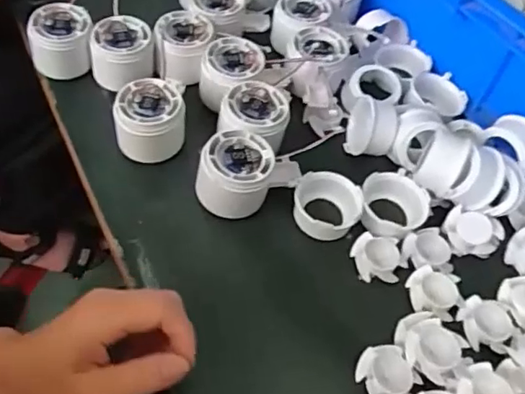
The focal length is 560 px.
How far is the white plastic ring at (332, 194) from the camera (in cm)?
45.8
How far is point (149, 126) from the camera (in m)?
0.456
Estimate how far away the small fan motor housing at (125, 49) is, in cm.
52.7
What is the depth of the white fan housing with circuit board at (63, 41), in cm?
53.1
